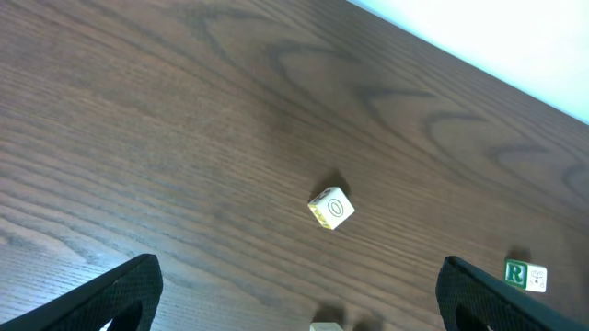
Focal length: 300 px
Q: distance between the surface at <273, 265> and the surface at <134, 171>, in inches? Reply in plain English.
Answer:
About 6.3 inches, straight-line.
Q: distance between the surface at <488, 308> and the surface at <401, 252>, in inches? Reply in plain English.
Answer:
About 11.3 inches, straight-line.
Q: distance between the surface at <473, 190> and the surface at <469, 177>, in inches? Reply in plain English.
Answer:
About 0.7 inches, straight-line.
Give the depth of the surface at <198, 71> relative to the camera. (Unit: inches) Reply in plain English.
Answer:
11.8 inches from the camera.
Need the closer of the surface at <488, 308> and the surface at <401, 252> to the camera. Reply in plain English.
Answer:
The surface at <488, 308> is the nearer one.
